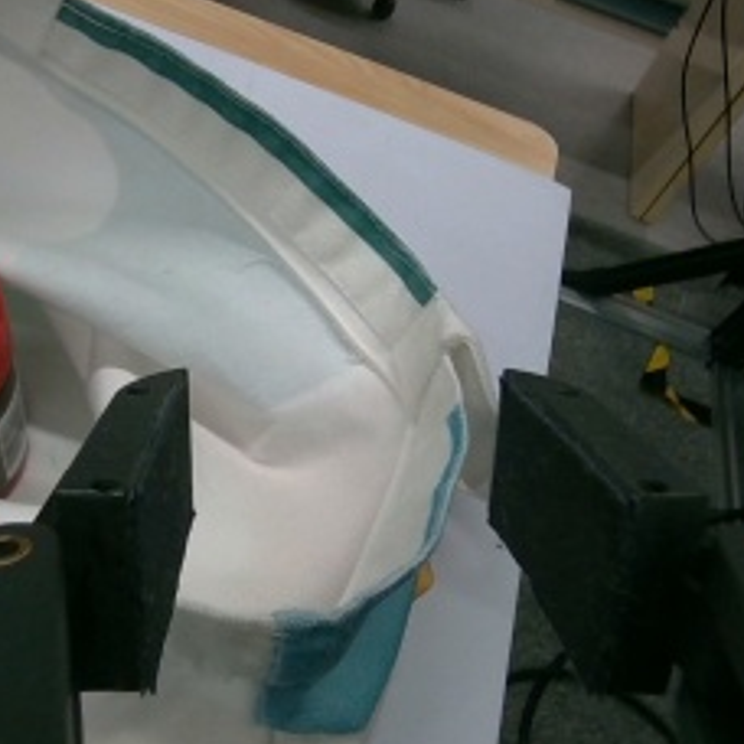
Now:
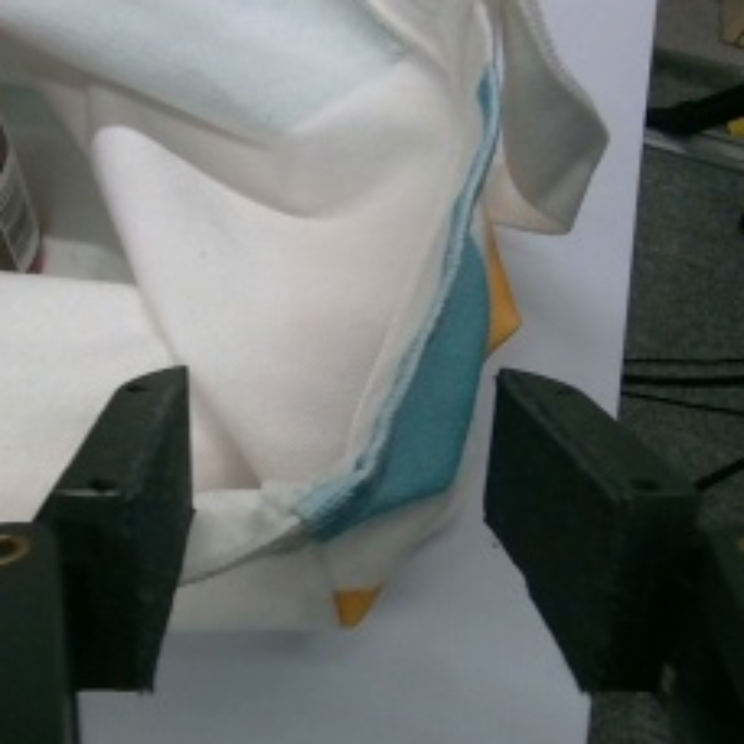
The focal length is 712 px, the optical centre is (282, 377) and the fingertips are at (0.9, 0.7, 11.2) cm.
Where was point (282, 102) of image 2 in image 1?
[267, 387]
